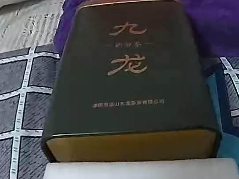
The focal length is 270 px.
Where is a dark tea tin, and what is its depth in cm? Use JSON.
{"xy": [133, 76], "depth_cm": 12.5}
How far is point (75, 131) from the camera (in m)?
0.110
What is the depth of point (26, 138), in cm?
17.7
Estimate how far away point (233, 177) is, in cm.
10.0
